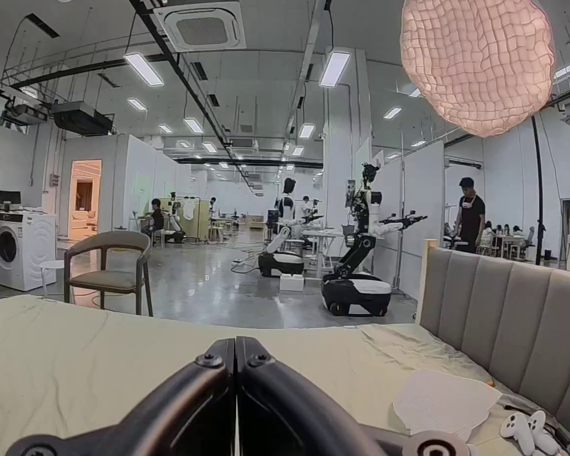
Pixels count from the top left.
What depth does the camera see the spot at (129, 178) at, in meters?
about 6.753m
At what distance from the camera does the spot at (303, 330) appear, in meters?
about 1.124m
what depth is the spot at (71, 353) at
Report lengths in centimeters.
about 63.9cm
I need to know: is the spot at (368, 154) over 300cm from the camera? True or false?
true
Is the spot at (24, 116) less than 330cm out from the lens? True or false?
false
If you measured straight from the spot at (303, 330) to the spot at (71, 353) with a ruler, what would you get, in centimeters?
about 87.1cm
